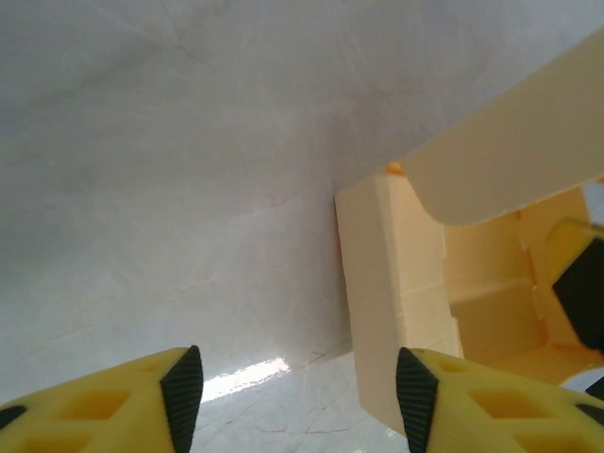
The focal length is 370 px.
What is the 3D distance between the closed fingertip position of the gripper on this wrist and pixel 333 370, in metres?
0.11

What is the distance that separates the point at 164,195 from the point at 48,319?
0.06m

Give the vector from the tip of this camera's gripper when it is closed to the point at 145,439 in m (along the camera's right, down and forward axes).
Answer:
(-0.026, 0.000, -0.031)

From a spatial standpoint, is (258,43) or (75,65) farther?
(258,43)

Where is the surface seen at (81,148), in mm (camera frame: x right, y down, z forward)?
(-71, -26, 121)

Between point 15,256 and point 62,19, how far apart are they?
76 mm

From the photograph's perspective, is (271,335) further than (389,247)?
Yes

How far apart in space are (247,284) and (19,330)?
80 millimetres

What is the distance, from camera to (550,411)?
0.198 feet

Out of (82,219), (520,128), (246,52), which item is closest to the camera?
(520,128)

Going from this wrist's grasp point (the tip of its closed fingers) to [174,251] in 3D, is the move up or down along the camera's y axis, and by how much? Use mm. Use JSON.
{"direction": "up", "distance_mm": 26}

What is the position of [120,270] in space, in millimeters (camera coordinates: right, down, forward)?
(-63, 15, 131)

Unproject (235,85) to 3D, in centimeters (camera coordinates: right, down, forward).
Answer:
(-2.5, -5.7, 14.9)

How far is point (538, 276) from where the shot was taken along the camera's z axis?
0.779 feet

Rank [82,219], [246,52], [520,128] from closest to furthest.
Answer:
[520,128] → [82,219] → [246,52]

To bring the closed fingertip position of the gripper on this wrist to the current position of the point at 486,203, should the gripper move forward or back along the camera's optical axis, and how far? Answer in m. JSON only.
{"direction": "forward", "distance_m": 0.019}

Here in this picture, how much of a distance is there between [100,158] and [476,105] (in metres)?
0.23

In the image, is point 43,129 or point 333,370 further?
point 333,370

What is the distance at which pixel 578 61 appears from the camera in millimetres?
85

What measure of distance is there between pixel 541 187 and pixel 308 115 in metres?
0.10

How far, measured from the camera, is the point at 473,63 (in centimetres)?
23.6

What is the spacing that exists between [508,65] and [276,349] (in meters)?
0.25

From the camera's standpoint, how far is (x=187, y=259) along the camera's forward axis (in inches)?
5.67

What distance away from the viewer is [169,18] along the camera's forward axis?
5.23 inches

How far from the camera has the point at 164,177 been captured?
137 mm

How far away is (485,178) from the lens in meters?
0.11

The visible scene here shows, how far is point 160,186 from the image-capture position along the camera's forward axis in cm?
13.6
